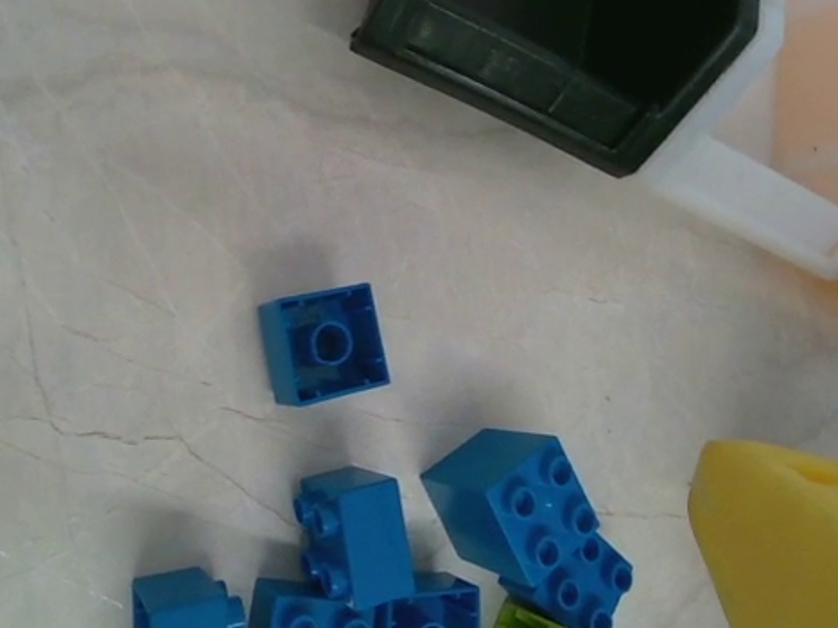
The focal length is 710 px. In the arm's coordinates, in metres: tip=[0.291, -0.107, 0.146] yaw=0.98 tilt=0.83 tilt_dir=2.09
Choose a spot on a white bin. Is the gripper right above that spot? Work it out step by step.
White bin: at (792, 210)
Where the gripper would land: (144, 441)
Error right in the picture ≈ 0.239 m
Error up in the picture ≈ 0.083 m
Picture right, in the arm's axes = (cos(yaw), sin(yaw)) = (cos(0.98), sin(0.98)) = (0.557, 0.830)
Picture up, in the arm's axes = (-sin(yaw), cos(yaw)) = (-0.830, 0.557)
Move = error right · picture right + error up · picture up = 0.239 · (0.557, 0.830) + 0.083 · (-0.830, 0.557) = (0.064, 0.245) m
Goal = tip + move = (0.291, -0.107) + (0.064, 0.245) = (0.355, 0.138) m
Distance to move = √(0.064² + 0.245²) = 0.253 m
Lined up (within 0.02 m)? 0.253 ≥ 0.02, so no
